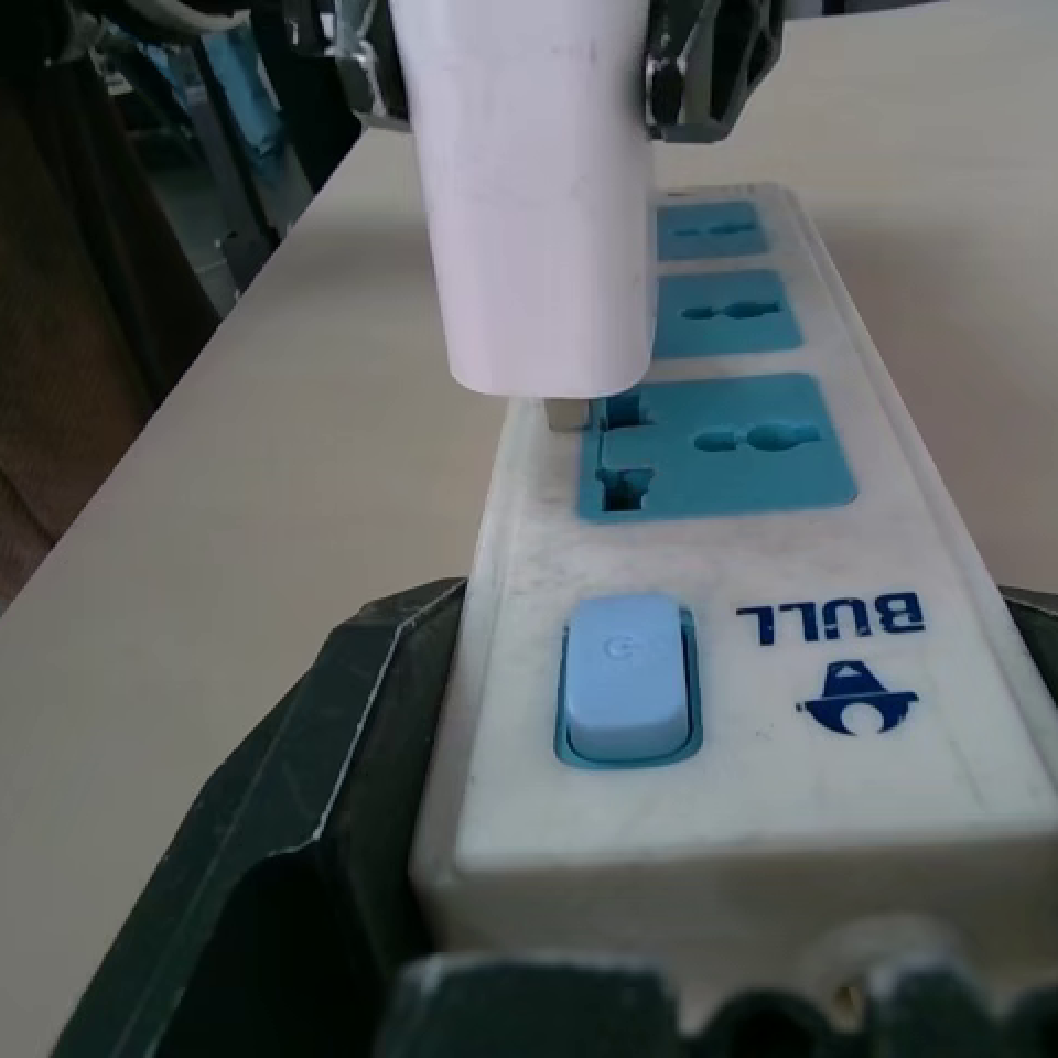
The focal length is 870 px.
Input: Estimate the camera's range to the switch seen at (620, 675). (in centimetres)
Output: ~7cm
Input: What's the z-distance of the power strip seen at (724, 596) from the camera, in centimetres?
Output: ~9cm
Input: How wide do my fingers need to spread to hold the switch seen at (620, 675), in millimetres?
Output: ~11mm
